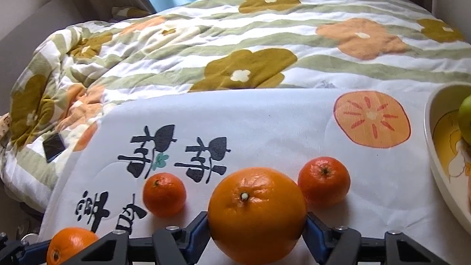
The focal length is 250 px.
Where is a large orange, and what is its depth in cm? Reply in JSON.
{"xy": [257, 208], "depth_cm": 11.3}
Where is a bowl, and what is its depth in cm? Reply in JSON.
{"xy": [451, 156], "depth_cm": 17.8}
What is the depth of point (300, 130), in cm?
23.0
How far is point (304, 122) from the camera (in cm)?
23.5
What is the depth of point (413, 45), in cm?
60.7
